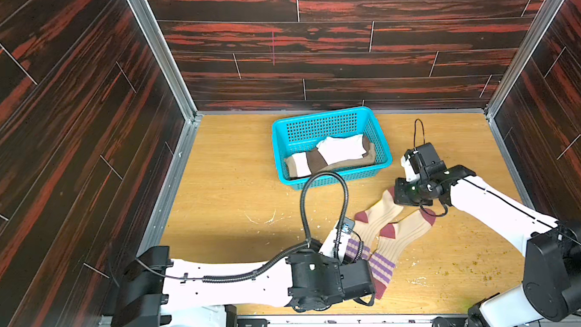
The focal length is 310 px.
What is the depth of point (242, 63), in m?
1.06
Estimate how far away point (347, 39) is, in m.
1.00
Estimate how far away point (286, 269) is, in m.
0.49
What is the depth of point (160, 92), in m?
1.08
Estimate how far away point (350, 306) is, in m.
0.81
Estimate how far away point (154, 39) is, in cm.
97.6
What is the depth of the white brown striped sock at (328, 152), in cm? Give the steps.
Endpoints: (293, 166), (364, 139)
Physical size ≈ 24.9 cm
Size in pixels = √((364 − 293)² + (166 − 139)²) = 76 px
Depth = focal length × physical size ÷ size in pixels = 310 × 24.9 ÷ 76 = 101.6 cm
